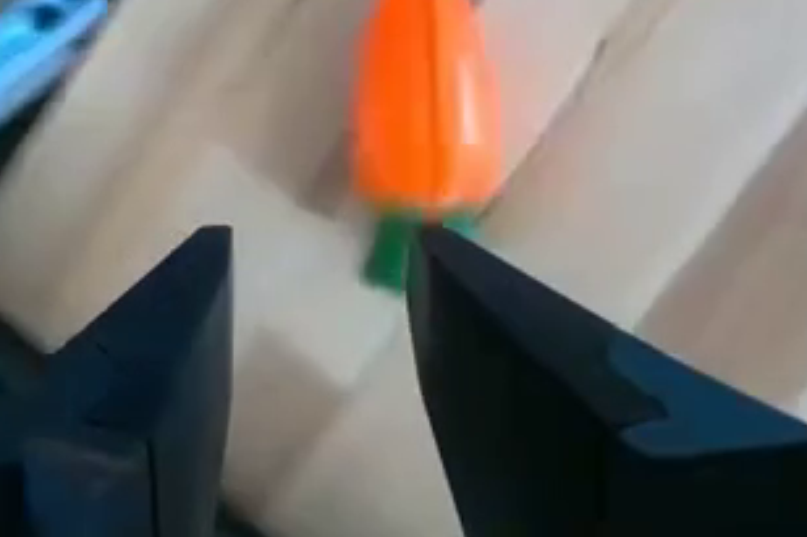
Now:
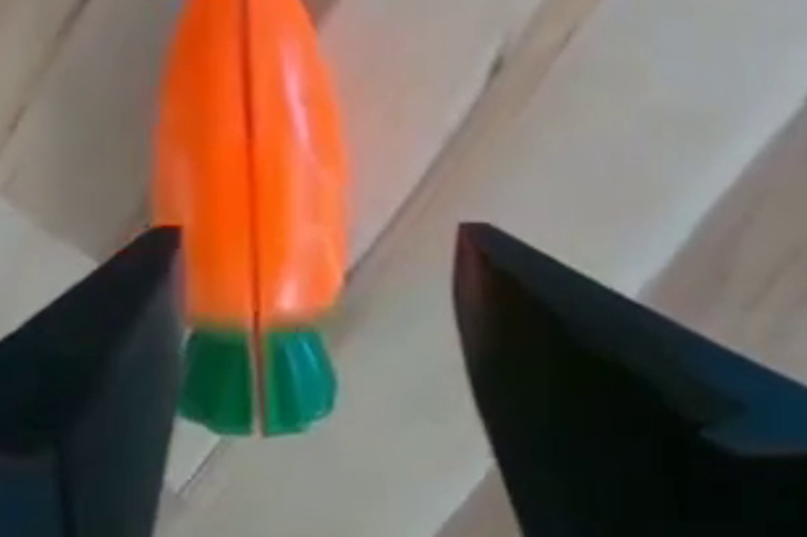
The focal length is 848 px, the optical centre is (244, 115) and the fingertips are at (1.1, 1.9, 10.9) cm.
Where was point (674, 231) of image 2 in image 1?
[742, 167]
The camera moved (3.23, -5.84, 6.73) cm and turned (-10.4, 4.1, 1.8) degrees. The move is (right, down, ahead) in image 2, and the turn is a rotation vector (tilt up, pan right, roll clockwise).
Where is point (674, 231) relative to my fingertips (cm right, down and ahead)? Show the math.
In image 1: (742, 167)
Lens distortion: small
With the camera's turn undone = (742, 167) rotated by (10.4, -4.1, -1.8) degrees = (665, -1)
Parallax in y = -1 - 231 = -232 px
Pixels from centre = -1 - 115 = -116 px
Depth = (focal length · move down - pixels from centre · move ahead) / parallax = (848 · (-5.84) - (-116) · 6.73) / (-232) = (-4952.32 - (-780.68)) / (-232) = -4171.64 / (-232) = 18.0 cm
Right of the camera = (x - centre x) · depth / focal length = (674 - 244) · 18.0 / 848 = 9.1 cm
Down from the camera = (y - centre y) · depth / focal length = (231 - 115) · 18.0 / 848 = 2.5 cm
From the fingertips = (right, down, depth) - fingertips = (9.1, 2.5, 18.0) - (1.1, 1.9, 10.9) = (8.0, 0.6, 7.1) cm
Between the fingers? no
